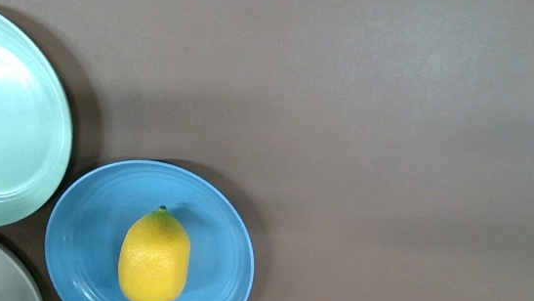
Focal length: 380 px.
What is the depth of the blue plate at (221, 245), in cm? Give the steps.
Real span ≈ 19.5 cm
Edges: (51, 215), (249, 294)
Span in pixels = √((249 - 51)² + (294 - 215)²) = 213 px
Depth = focal length × real span / span in pixels = 380 × 19.5 / 213 = 34.8 cm
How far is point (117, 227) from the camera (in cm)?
36.3
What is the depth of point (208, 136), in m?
0.345
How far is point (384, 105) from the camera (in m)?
0.335
